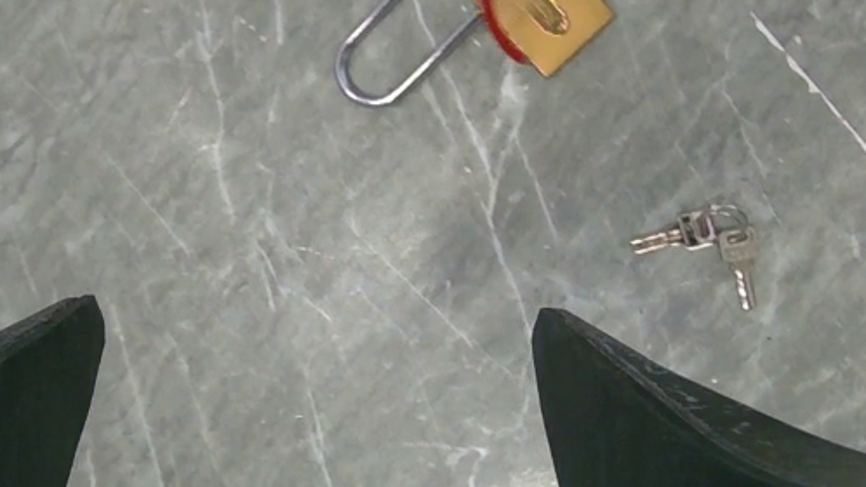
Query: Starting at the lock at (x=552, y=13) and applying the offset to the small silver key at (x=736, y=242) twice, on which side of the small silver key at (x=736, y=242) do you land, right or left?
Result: right
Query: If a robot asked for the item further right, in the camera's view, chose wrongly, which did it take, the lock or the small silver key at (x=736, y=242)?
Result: the lock
